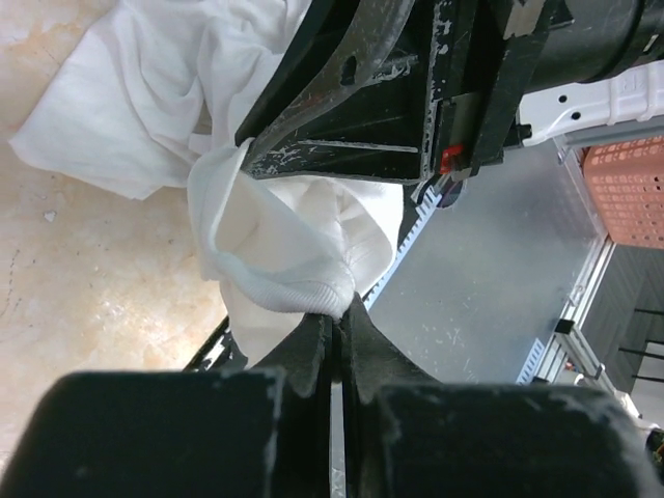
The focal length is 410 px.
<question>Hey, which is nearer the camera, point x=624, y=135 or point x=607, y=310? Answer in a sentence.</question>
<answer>The closer one is point x=624, y=135.</answer>
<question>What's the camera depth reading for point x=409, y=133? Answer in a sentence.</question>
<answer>That's 14.4 cm.</answer>
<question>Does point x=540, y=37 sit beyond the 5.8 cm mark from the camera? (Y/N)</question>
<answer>Y</answer>
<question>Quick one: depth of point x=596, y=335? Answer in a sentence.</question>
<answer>It's about 284.8 cm away.</answer>
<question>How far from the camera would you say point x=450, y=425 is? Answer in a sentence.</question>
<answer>It's roughly 3.1 cm from the lens.</answer>
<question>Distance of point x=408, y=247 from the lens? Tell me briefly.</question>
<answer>Depth: 52.2 cm.</answer>
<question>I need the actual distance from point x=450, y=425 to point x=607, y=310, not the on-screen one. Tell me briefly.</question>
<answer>Around 354.2 cm, point to point.</answer>
